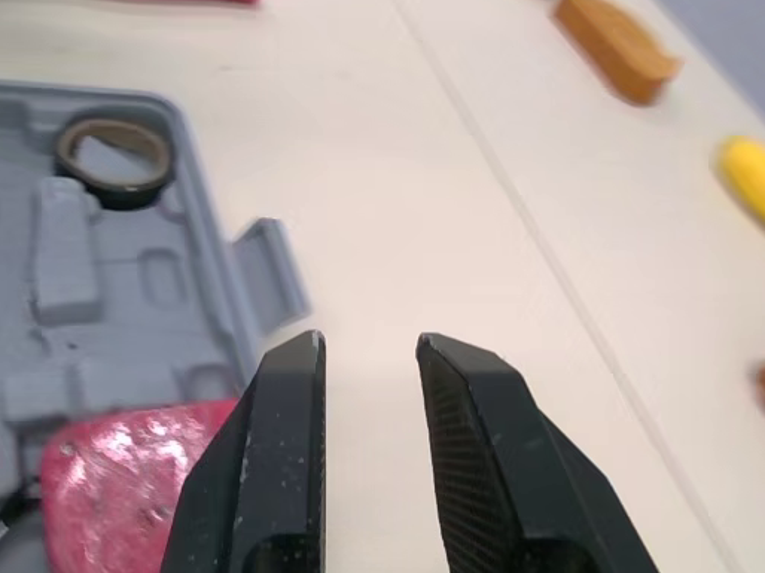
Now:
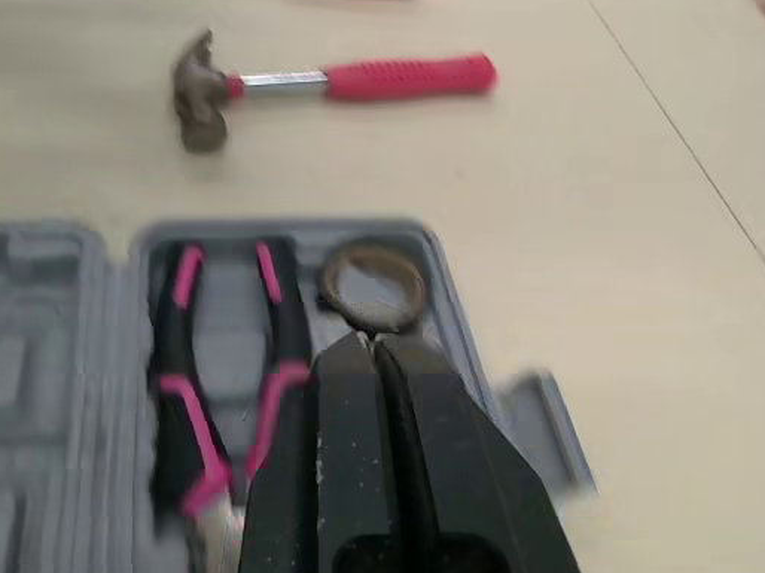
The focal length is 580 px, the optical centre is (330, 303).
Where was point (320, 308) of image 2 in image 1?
[54, 172]
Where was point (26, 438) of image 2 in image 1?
out of view
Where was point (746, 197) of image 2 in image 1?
[480, 115]
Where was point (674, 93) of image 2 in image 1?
[428, 25]
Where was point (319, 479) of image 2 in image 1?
on the gripper
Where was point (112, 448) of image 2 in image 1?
out of view
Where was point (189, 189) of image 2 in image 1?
out of view
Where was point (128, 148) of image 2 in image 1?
out of view
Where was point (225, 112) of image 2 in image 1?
out of view
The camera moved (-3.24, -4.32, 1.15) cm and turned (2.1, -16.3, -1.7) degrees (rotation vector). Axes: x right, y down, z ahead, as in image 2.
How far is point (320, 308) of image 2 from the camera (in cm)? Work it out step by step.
Same point in image 1: (54, 172)
Lens distortion: small
Corrected for the turn = (54, 172) rotated by (-2.1, 16.3, 1.7) degrees = (241, 199)
Disparity in y = 199 - 308 = -109 px
Pixels from centre = 199 - 303 = -104 px
Depth = (focal length × move down - pixels from centre × move ahead) / disparity = (580 × (-4.32) - (-104) × 1.15) / (-109) = (-2505.6 - (-119.6)) / (-109) = -2386 / (-109) = 21.9 cm
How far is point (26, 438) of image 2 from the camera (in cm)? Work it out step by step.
Same point in image 1: out of view, so can't triangulate
Estimated depth ≈ 17.6 cm
